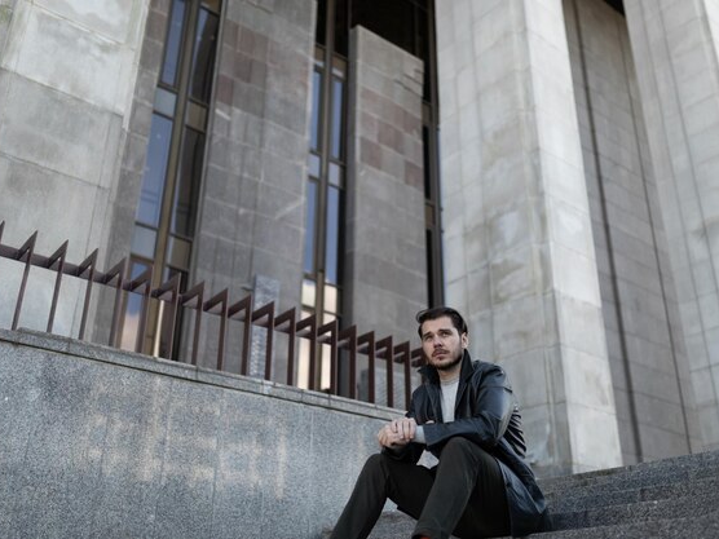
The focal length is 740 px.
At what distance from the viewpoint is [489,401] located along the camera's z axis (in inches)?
180

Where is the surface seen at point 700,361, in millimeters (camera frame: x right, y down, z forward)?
(5937, 1600, 12817)

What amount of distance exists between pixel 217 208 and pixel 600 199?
33.0 feet

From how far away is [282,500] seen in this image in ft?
24.6

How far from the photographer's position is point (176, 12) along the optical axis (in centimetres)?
2155

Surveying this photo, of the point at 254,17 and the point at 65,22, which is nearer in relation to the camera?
the point at 65,22

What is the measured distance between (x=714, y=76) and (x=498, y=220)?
6.17 meters

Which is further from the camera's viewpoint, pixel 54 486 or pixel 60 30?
pixel 60 30

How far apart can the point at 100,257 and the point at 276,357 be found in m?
9.79

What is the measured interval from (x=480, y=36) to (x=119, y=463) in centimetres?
1016

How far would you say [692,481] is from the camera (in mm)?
5128

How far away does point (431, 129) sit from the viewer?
27.1m

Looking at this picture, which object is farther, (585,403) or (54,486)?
(585,403)

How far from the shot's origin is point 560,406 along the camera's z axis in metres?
10.1

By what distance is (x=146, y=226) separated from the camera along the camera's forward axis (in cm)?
1891

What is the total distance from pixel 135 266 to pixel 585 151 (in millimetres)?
12032

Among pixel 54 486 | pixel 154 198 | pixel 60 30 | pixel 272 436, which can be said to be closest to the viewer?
pixel 54 486

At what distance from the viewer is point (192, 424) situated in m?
7.28

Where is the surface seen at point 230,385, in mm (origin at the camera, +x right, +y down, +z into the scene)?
(-1330, 1203, 7672)

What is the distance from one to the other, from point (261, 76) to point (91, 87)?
42.1ft

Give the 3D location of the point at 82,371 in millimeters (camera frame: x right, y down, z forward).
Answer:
(-2530, 932, 6790)

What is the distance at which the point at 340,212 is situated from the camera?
921 inches

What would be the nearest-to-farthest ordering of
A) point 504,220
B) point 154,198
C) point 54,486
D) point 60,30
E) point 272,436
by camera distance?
point 54,486 < point 272,436 < point 60,30 < point 504,220 < point 154,198
